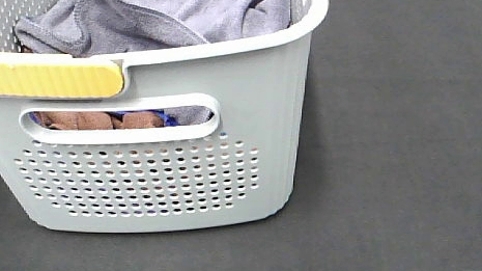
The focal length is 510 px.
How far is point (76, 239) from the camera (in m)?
0.43
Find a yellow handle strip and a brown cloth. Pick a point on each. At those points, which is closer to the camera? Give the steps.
Yellow handle strip: at (21, 75), depth ≈ 27.8 cm
Brown cloth: at (88, 120), depth ≈ 43.8 cm
Comparison: 27.8 < 43.8
Closer to the camera: yellow handle strip
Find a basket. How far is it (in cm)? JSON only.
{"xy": [154, 174], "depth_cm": 36.2}
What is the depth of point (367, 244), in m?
0.42
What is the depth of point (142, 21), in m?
0.44
